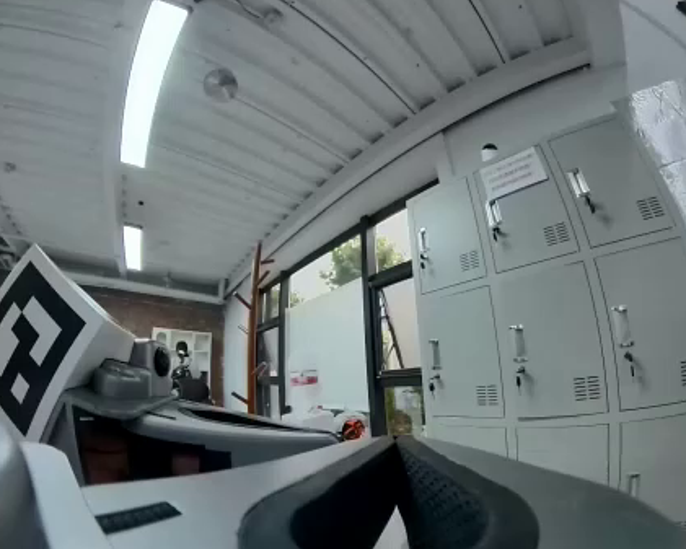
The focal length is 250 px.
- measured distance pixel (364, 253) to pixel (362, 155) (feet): 3
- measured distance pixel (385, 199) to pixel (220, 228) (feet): 7
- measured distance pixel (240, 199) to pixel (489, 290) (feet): 9
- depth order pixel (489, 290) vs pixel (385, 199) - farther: pixel (385, 199)
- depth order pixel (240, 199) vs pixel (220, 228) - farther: pixel (220, 228)
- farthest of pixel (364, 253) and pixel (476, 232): pixel (364, 253)
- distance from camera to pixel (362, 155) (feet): 7
